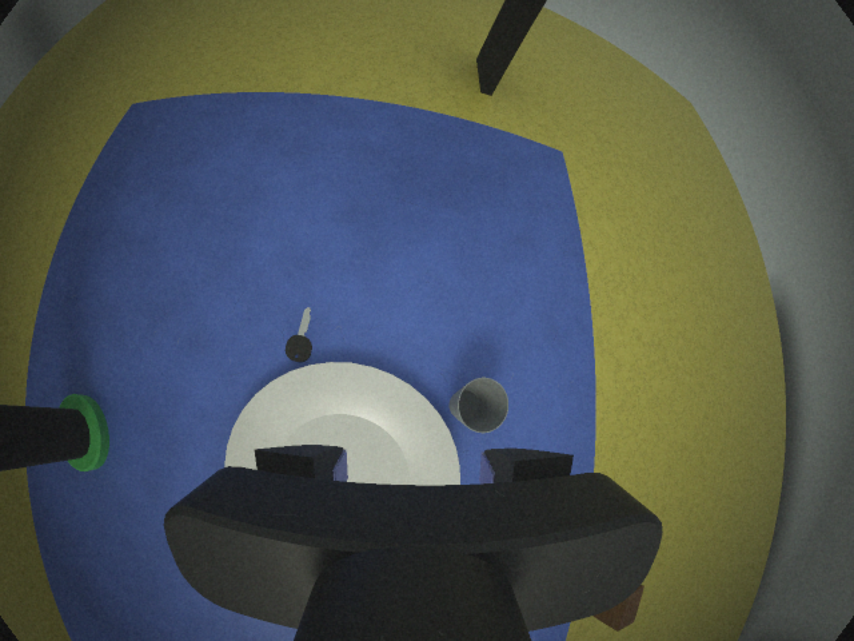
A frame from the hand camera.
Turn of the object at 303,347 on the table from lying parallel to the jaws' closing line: 81 deg
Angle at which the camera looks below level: 70 deg
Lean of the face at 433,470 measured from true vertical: 78 deg
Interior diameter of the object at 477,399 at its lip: 5.0 cm
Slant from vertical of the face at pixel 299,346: 90 deg
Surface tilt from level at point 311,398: 14 deg
